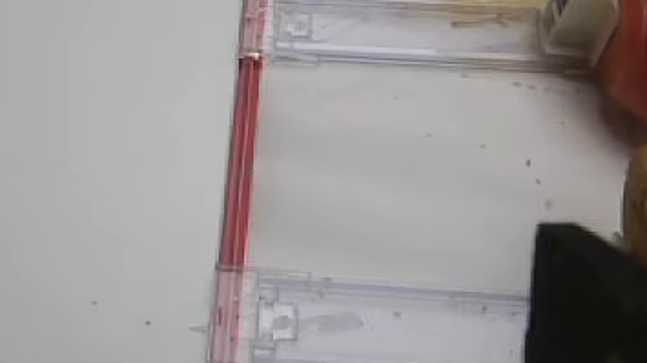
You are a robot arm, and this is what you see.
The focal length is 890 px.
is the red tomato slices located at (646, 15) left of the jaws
No.

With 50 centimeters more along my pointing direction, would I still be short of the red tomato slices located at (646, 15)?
No.

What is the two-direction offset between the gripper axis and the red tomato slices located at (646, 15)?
Right: 15.2 centimeters, down: 3.0 centimeters.

